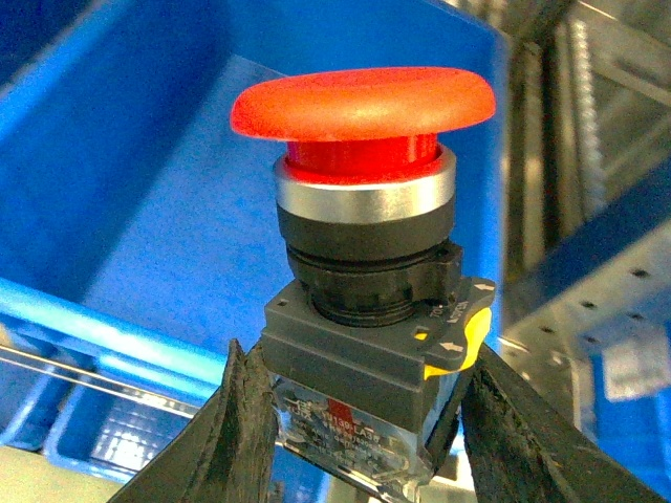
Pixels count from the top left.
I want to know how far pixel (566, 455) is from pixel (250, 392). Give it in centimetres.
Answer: 5.3
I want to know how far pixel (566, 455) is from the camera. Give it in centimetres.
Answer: 6.4
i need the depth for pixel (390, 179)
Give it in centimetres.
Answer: 6.4
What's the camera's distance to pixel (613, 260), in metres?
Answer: 0.281
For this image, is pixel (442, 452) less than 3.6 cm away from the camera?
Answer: no
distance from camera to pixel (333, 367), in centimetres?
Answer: 7.6
